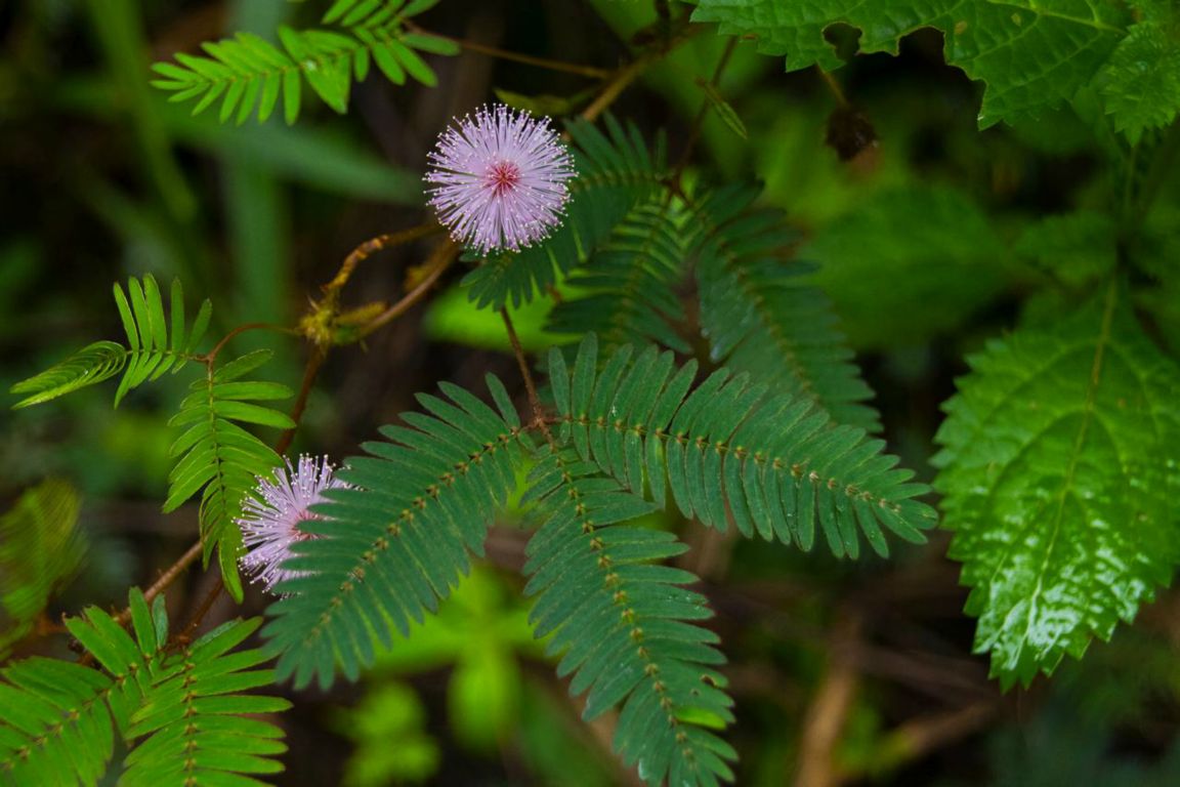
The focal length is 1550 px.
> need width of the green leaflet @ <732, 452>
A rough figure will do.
2 cm
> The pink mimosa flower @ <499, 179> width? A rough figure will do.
2 cm
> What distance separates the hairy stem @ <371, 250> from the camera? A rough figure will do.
22 cm
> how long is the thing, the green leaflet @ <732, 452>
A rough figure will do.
5 cm
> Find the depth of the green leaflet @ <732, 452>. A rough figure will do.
19 cm
